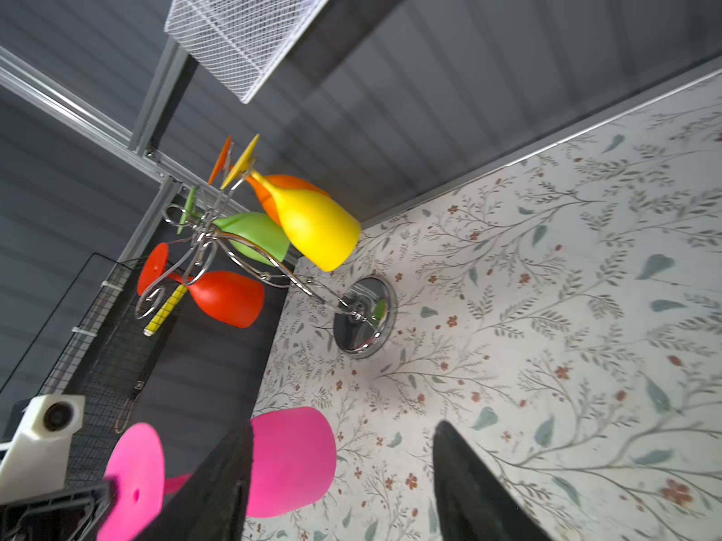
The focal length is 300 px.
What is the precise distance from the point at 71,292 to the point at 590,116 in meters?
0.917

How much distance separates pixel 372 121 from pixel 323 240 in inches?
10.13

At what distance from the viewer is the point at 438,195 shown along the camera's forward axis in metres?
0.583

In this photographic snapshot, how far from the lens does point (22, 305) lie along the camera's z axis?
0.495 meters

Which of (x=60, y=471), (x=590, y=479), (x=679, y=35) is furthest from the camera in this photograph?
(x=679, y=35)

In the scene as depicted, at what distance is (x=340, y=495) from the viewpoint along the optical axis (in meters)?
0.455

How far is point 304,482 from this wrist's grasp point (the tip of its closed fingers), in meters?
0.218

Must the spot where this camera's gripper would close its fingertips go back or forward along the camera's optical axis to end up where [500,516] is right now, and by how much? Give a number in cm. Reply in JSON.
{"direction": "back", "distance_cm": 3.2}

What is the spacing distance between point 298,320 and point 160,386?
0.317 meters

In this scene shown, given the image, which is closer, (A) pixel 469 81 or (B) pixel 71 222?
(A) pixel 469 81

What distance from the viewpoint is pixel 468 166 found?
0.575 meters

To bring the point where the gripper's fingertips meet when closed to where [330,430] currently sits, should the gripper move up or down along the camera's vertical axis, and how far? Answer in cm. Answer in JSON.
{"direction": "down", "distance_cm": 10.0}

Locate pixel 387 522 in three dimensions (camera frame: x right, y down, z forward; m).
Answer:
(0.032, 0.297, 0.391)

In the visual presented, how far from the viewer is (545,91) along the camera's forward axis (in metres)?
0.441

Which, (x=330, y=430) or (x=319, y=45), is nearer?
(x=330, y=430)

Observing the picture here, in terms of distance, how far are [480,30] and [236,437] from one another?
486mm

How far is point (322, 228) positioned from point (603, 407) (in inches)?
13.14

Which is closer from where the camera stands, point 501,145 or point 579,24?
point 579,24

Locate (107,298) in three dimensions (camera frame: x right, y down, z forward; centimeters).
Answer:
(-49.5, 5.1, 56.4)

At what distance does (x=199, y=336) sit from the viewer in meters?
0.697

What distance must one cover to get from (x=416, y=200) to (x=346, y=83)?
0.252 metres

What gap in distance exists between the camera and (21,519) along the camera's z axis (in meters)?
0.188

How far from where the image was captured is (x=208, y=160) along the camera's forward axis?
0.674 m

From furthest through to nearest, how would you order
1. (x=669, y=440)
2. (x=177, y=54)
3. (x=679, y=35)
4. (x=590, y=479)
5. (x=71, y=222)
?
(x=71, y=222)
(x=177, y=54)
(x=679, y=35)
(x=590, y=479)
(x=669, y=440)

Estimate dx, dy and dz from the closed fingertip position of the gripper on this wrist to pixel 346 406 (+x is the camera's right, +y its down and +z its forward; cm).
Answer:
(-2.0, 16.8, 42.6)

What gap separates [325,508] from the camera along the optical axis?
0.463m

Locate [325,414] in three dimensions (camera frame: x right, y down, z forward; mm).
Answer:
(-67, 241, 548)
